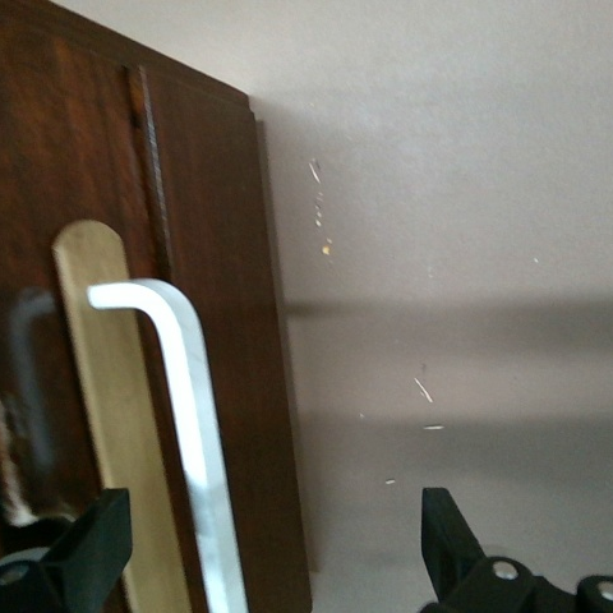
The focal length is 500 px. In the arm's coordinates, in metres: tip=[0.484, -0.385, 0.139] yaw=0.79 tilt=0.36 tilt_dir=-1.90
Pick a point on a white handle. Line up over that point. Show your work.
White handle: at (196, 436)
Going straight down, the gripper lands at: (369, 358)
Error right in the image: about -0.024 m
Error up in the image: about 0.024 m, after correcting for the viewing angle (in raw pixels, the point is below the landing spot)
Image right, in the arm's axes = (cos(yaw), sin(yaw)) = (cos(0.79), sin(0.79)) = (0.704, 0.710)
Image up, in the arm's axes = (-sin(yaw), cos(yaw)) = (-0.710, 0.704)
Move = error right * image right + error up * image up = -0.024 * (0.704, 0.710) + 0.024 * (-0.710, 0.704) = (-0.034, 0.000) m
Target = tip + move = (0.484, -0.385) + (-0.034, 0.000) = (0.450, -0.385) m
Length of the move = sqrt((-0.034)^2 + 0.000^2) = 0.034 m
Lined up before moving (within 0.02 m)? 0.034 >= 0.02, so no
